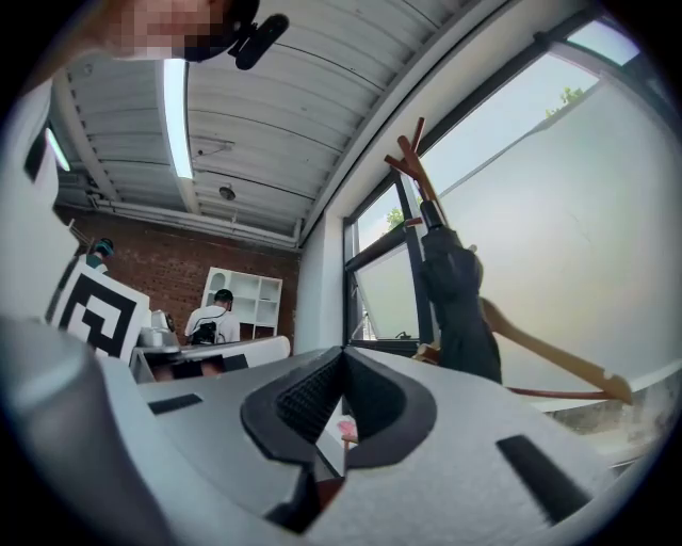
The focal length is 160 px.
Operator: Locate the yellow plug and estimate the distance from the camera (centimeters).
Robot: Not in view
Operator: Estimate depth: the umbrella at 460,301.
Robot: 16 cm
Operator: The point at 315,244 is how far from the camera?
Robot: 205 cm
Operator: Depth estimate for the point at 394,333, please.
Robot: 128 cm
